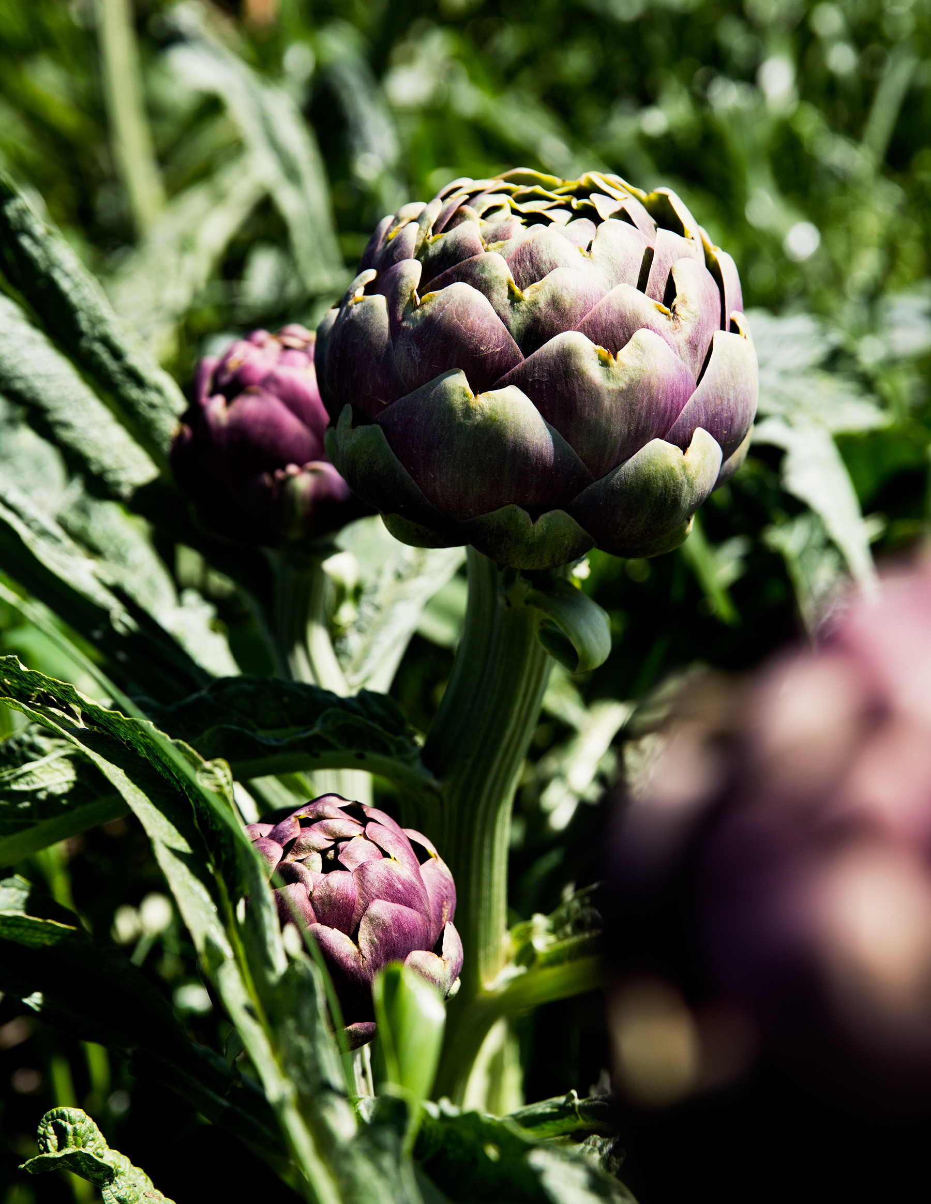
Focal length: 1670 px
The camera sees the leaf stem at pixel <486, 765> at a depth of 401 mm.
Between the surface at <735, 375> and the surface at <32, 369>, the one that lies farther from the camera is the surface at <32, 369>.
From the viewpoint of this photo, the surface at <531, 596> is 374 mm away.
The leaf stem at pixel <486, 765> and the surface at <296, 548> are 82 mm apart.
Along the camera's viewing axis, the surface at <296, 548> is 438 mm out.
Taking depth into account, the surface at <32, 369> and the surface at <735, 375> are 216 mm apart.
